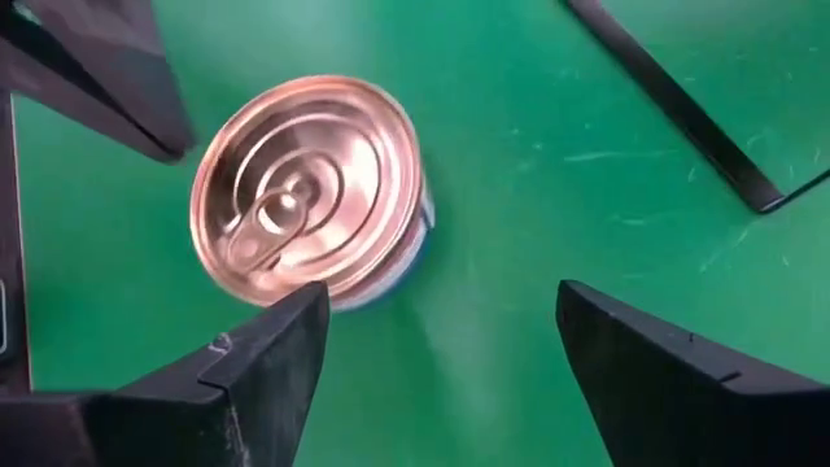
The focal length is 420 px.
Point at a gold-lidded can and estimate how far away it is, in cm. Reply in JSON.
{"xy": [309, 188], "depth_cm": 14.7}
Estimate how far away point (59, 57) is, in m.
0.128
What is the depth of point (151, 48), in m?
0.135
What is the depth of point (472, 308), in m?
0.160
